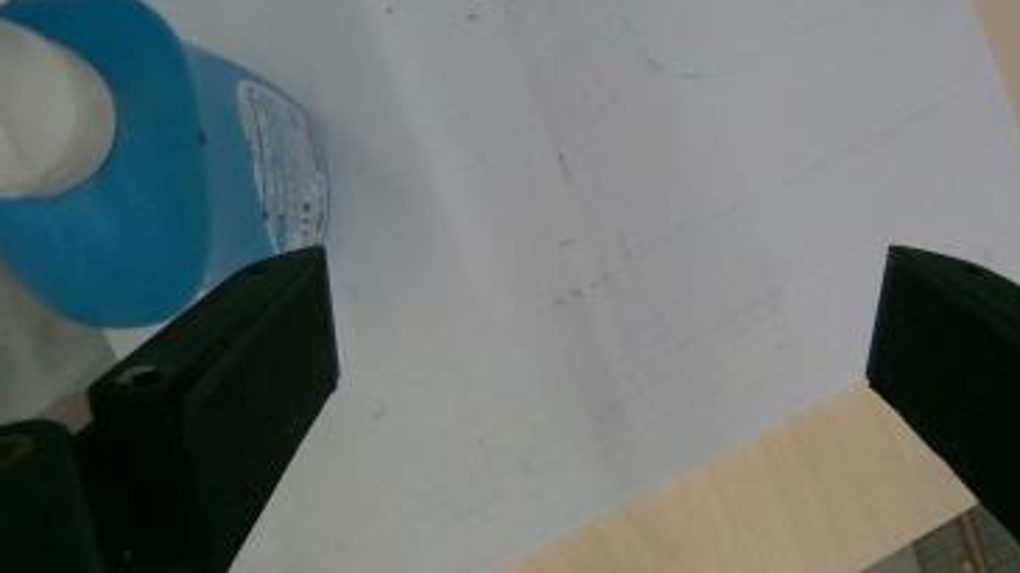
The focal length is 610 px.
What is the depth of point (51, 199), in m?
0.14
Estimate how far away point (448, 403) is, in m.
0.31
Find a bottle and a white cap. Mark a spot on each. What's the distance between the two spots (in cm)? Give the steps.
Bottle: at (141, 169), depth ≈ 14.2 cm
White cap: at (34, 113), depth ≈ 11.9 cm
Gap in the image plane ≈ 1.0 cm
Depth gap = 14.2 − 11.9 = 2.3 cm
Straight-line distance = √(gap in the image plane² + depth gap²) = √(1.0² + 2.3²) = 2.5 cm
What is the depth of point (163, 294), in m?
0.15
